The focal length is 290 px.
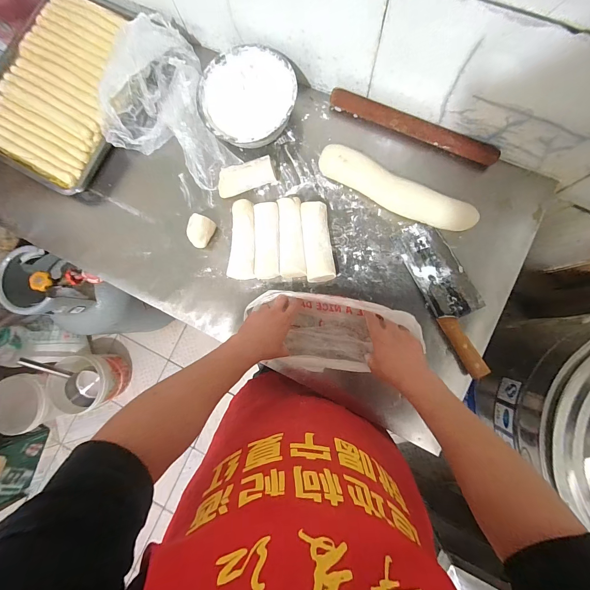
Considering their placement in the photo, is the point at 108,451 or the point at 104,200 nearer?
the point at 108,451

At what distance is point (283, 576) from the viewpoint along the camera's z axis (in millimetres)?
195

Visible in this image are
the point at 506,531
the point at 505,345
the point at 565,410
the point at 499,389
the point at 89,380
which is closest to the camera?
the point at 506,531

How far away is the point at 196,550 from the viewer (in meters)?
0.228

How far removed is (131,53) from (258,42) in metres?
0.262

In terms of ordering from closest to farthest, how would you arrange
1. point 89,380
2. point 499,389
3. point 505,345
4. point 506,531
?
1. point 506,531
2. point 499,389
3. point 505,345
4. point 89,380

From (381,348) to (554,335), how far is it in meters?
0.444

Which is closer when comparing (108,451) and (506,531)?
(108,451)

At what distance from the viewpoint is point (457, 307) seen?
572mm

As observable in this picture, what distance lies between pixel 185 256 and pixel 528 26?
2.198 ft

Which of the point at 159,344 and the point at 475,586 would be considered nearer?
the point at 475,586

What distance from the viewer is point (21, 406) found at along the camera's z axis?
4.294 feet

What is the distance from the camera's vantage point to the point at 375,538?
25.7 centimetres

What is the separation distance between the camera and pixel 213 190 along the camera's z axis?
2.164 ft

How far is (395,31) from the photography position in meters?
0.458

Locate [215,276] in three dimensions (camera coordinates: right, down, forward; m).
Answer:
(-0.175, -0.042, 0.640)

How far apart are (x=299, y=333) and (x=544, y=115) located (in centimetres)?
54.9

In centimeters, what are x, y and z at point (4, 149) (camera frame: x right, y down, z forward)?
(-69.0, -34.7, 68.0)

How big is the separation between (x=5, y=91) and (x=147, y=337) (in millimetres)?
1034

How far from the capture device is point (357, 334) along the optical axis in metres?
0.589

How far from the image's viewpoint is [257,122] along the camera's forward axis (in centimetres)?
58.6

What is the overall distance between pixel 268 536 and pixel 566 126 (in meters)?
0.698

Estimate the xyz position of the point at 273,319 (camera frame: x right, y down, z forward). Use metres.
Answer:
(-0.038, 0.042, 0.511)
